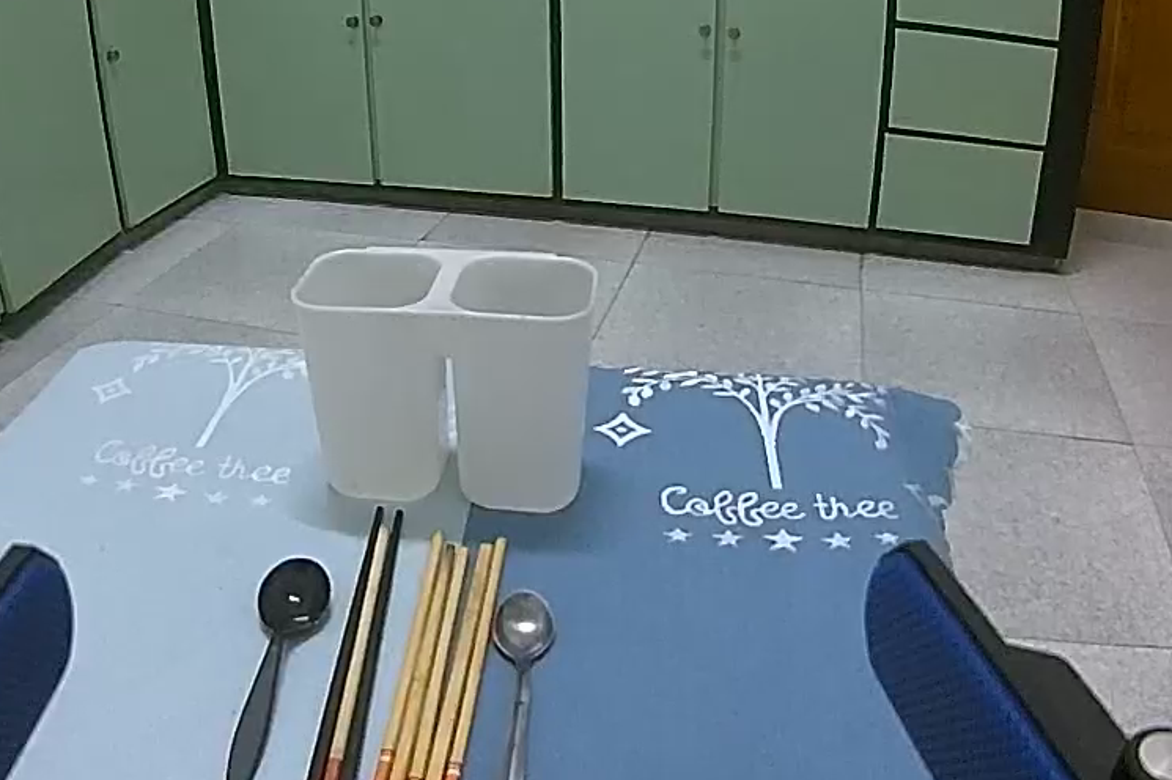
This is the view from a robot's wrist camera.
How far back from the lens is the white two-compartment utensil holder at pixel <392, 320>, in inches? 18.4 in
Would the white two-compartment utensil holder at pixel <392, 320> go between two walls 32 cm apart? yes
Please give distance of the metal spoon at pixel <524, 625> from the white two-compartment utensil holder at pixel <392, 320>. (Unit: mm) 159 mm
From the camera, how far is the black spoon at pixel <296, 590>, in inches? 17.5 in
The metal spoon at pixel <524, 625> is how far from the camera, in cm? 42.7 cm
